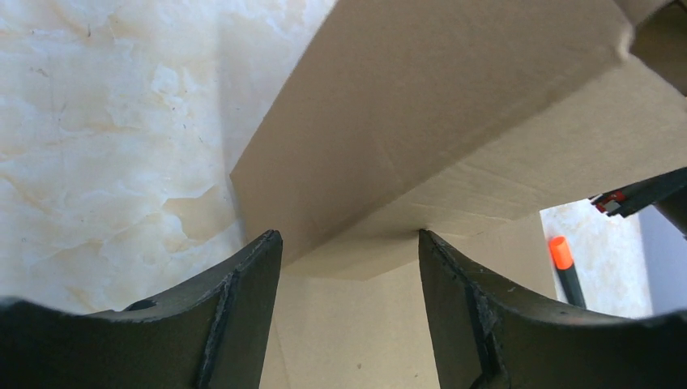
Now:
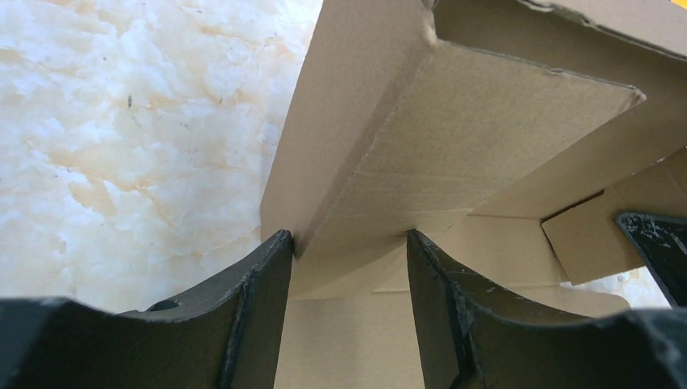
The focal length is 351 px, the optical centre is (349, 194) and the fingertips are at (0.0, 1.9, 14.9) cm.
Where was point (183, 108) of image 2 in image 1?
[29, 43]
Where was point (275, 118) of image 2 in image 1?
[173, 59]
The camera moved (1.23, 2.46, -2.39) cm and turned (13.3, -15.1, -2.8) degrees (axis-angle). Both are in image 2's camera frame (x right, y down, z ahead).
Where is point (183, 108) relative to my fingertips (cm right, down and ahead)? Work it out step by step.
Match in image 1: (29, 43)
Lens distortion: small
Without the rotation = (29, 43) rotated by (-13.3, 15.1, 2.8) degrees = (186, 139)
Disparity in y = 139 − 108 = 31 px
Pixels from centre = 139 − 194 = -55 px
Depth = (focal length × move down − pixels from centre × move ahead) / disparity = (351 × 2.46 − (-55) × (-2.39)) / 31 = (863.46 − 131.45) / 31 = 732.01 / 31 = 23.6 cm
Right of the camera = (x − centre x) × depth / focal length = (183 − 349) × 23.6 / 351 = -11.2 cm
Down from the camera = (y − centre y) × depth / focal length = (108 − 194) × 23.6 / 351 = -5.8 cm
From the fingertips = (right, down, depth) − fingertips = (-11.2, -5.8, 23.6) − (0.0, 1.9, 14.9) = (-11.2, -7.7, 8.7) cm
Would the fingertips close on that exact spot? no
